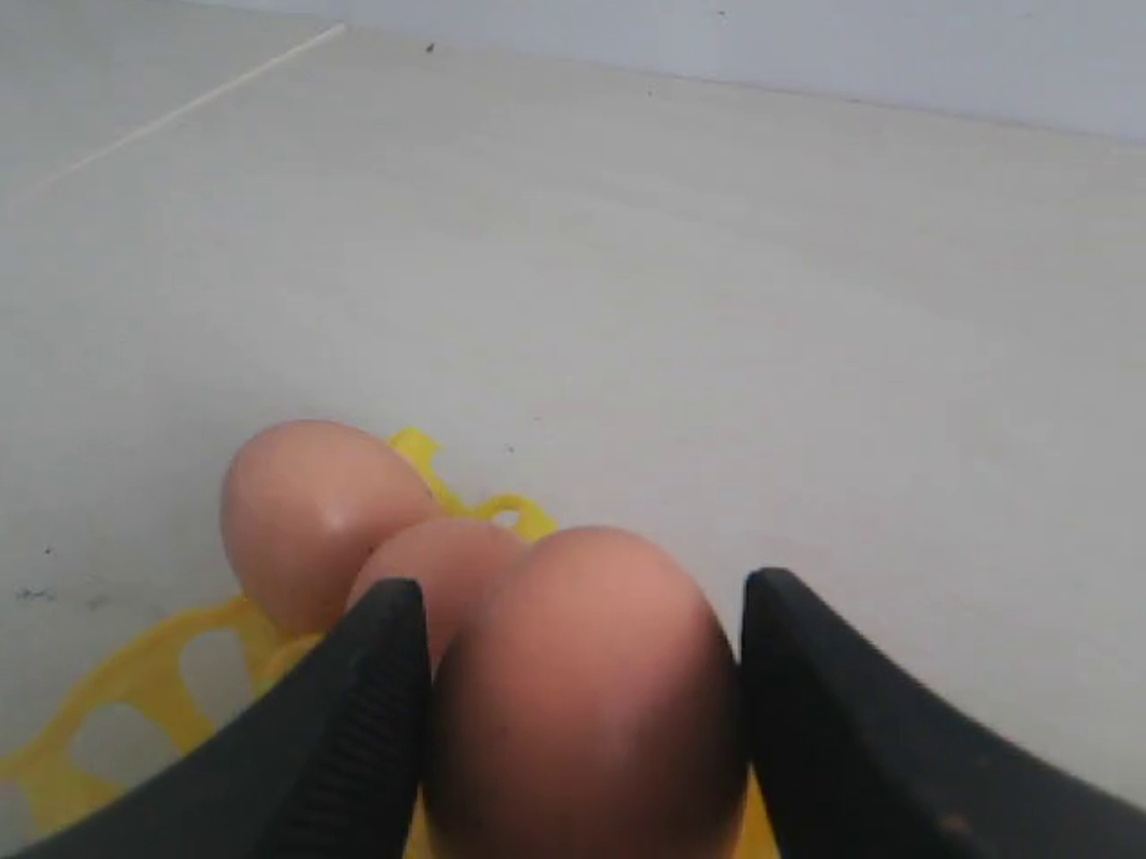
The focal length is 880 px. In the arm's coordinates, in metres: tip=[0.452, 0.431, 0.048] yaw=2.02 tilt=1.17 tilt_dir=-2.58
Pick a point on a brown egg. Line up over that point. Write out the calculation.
Brown egg: at (582, 700)
Spot straight below the gripper: (581, 642)
Gap right in the image ≈ 0.003 m
Gap up in the image ≈ -0.017 m
Image right, in the arm's axes = (cos(yaw), sin(yaw)) = (cos(2.02), sin(2.02)) = (-0.434, 0.901)
Image up, in the arm's axes = (-sin(yaw), cos(yaw)) = (-0.901, -0.434)
Move = gap right * image right + gap up * image up = 0.003 * (-0.434, 0.901) + (-0.017) * (-0.901, -0.434) = (0.014, 0.010) m
Goal = tip + move = (0.452, 0.431) + (0.014, 0.010) = (0.466, 0.441) m
Distance to move = sqrt(0.014^2 + 0.010^2) = 0.017 m
Already lined up (within 0.02 m)? 0.017 < 0.02, so yes
